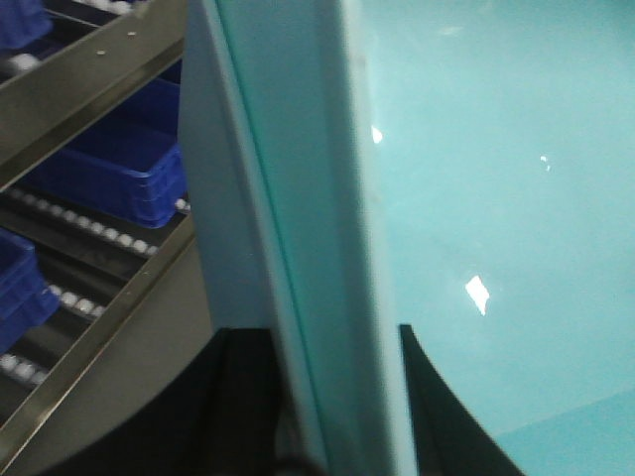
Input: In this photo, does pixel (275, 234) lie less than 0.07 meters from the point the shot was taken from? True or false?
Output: False
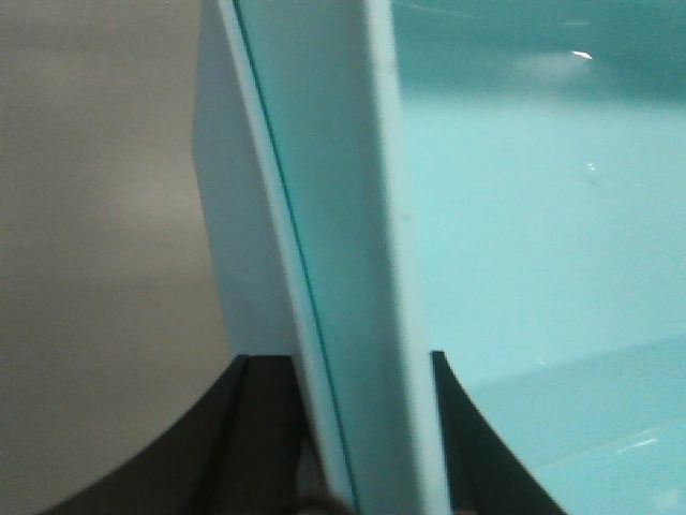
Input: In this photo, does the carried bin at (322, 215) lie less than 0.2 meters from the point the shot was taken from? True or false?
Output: True
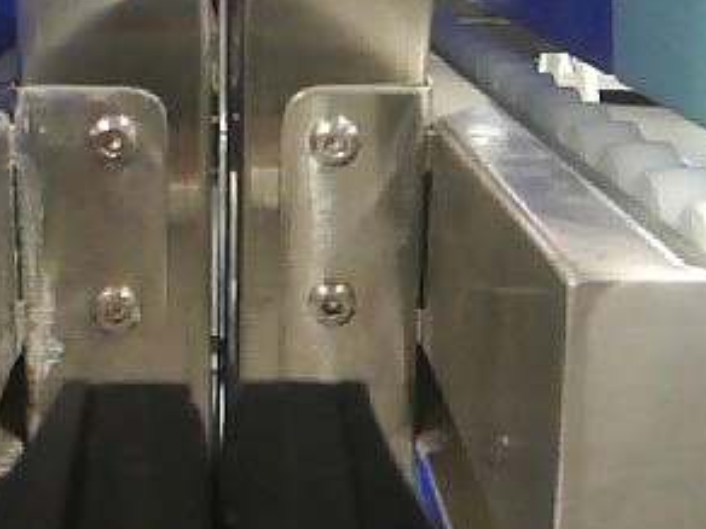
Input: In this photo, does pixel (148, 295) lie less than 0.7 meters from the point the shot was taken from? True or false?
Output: True
